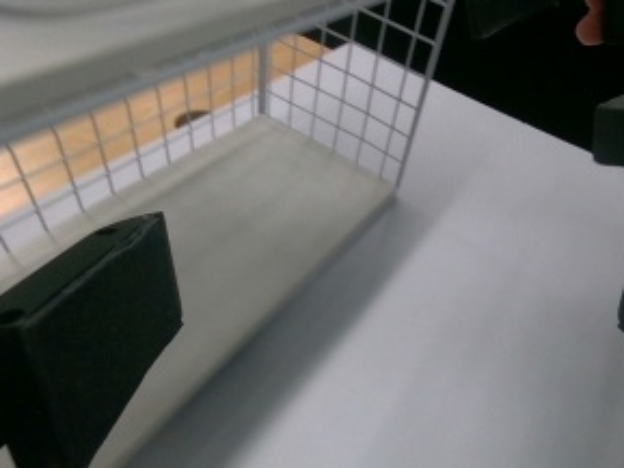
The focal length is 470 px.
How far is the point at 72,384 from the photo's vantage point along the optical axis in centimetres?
6.5

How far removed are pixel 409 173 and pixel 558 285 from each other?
167mm

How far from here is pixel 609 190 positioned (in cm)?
45.3

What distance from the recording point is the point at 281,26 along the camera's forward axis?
0.587ft

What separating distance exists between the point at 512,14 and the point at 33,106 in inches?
7.39

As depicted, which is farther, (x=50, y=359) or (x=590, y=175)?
(x=590, y=175)

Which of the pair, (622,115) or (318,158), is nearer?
(622,115)

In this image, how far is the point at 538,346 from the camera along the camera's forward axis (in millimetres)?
315

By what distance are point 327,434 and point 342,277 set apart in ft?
0.381

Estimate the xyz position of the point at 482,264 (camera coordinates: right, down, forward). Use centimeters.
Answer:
(13.8, 2.4, 36.6)

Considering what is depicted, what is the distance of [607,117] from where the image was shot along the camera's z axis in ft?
0.408

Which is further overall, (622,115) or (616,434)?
(616,434)

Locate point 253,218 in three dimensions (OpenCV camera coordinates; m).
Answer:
(-0.042, -0.011, 0.357)

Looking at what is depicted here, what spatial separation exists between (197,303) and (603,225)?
368mm

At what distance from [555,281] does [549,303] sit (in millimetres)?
26

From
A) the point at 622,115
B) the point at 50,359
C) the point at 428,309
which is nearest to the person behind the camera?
the point at 50,359

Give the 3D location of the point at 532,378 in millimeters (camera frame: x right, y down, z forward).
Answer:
(148, 97, 296)

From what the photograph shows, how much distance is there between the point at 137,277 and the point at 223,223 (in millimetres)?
275

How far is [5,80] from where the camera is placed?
0.377 ft

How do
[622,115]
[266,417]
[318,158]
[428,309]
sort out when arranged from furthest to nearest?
[318,158] > [428,309] > [266,417] > [622,115]

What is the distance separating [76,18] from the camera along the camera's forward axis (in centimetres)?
13.6

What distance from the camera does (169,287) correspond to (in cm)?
8.6

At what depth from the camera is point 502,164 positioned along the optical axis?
0.466 metres
